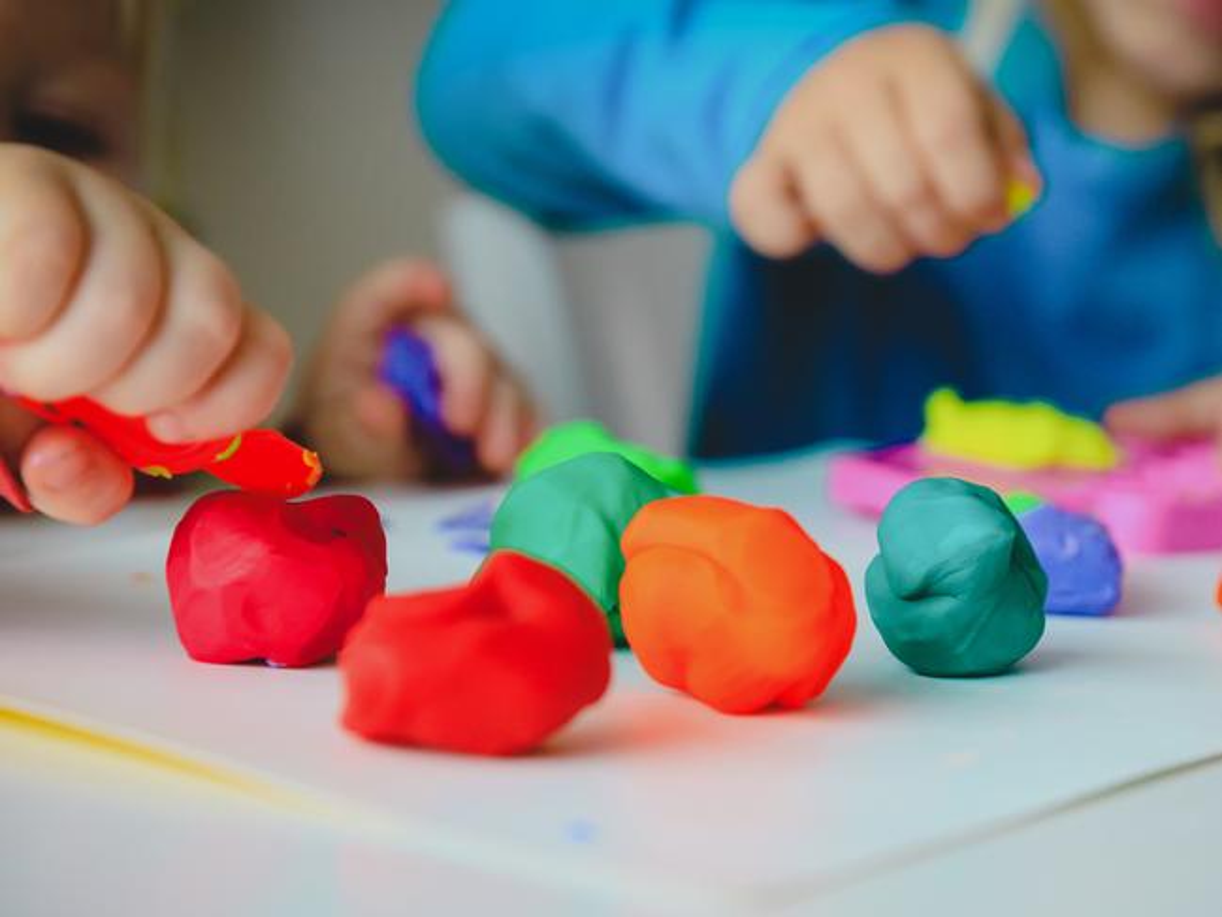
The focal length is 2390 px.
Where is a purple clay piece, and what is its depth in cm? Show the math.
Position in the image: (424, 400)
Edge pixels: (392, 332), (460, 475)
Size in the image = sqrt((460 - 392)^2 + (475 - 332)^2) = 158 px
Actual size: about 4.7 cm
Distance = focal length * actual size / size in the image = 2390 * 4.7 / 158 = 71.1 cm
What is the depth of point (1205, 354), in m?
0.854
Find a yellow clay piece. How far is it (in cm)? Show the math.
Position in the image: (1015, 435)
Edge pixels: (925, 420), (1119, 450)
Size in the image = sqrt((1119 - 925)^2 + (450 - 420)^2) = 196 px
Actual size: about 4.9 cm
Distance = focal length * actual size / size in the image = 2390 * 4.9 / 196 = 59.8 cm
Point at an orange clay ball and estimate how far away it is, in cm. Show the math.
Position in the image: (733, 603)
Edge pixels: (624, 535), (838, 667)
Size in the image = sqrt((838 - 624)^2 + (667 - 535)^2) = 251 px
Actual size: about 4.2 cm
Distance = focal length * actual size / size in the image = 2390 * 4.2 / 251 = 40.0 cm
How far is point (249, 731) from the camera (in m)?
0.388
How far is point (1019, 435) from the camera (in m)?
0.589
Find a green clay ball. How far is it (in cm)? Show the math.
Position in the image: (955, 580)
Edge pixels: (921, 481), (985, 675)
Size in the image = sqrt((985 - 921)^2 + (675 - 481)^2) = 204 px
Actual size: about 3.6 cm
Distance = focal length * actual size / size in the image = 2390 * 3.6 / 204 = 42.2 cm
